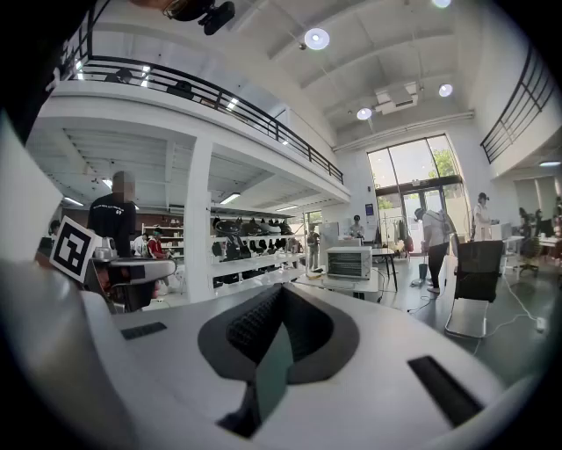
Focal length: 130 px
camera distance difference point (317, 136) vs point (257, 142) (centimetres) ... 261
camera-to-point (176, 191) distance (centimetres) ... 358
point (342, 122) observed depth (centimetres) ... 492
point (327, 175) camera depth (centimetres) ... 363
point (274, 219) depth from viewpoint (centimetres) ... 324
